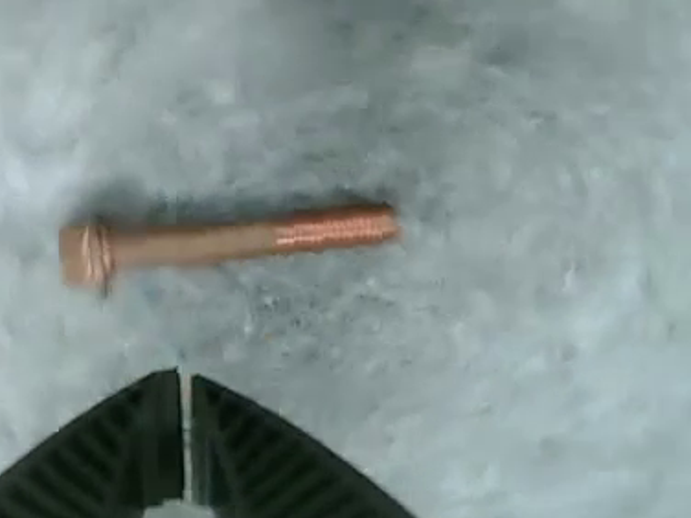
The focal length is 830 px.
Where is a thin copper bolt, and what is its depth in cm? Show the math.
Pixel: (94, 250)
Endpoints: (61, 258), (395, 237)
Size in the image = √((395 − 61)² + (258 − 237)²) = 335 px
Actual size ≈ 7.8 cm
Distance = focal length × actual size / size in the image = 830 × 7.8 / 335 = 19.3 cm
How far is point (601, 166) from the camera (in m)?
0.191
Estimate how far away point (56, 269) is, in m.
0.197
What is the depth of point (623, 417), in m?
0.218
